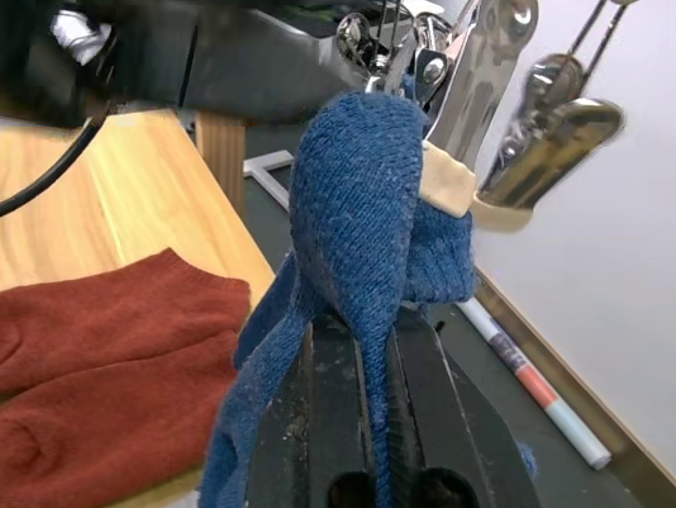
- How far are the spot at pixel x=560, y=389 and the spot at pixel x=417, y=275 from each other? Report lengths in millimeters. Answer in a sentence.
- The estimated distance from the spot at pixel x=417, y=275 to the spot at pixel x=560, y=389 is 1091 millimeters.
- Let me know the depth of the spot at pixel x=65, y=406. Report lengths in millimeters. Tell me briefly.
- The depth of the spot at pixel x=65, y=406 is 254 millimeters.
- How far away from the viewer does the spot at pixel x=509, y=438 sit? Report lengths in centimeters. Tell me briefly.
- The spot at pixel x=509, y=438 sits 6.5 centimeters from the camera.
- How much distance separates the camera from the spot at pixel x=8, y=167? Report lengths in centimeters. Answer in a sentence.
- Seen from the camera, the spot at pixel x=8, y=167 lies at a depth of 40.7 centimeters.
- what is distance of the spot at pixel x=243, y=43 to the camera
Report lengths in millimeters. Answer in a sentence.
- In this image, the depth of the spot at pixel x=243, y=43 is roughly 116 millimeters.
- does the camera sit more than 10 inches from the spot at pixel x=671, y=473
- Yep
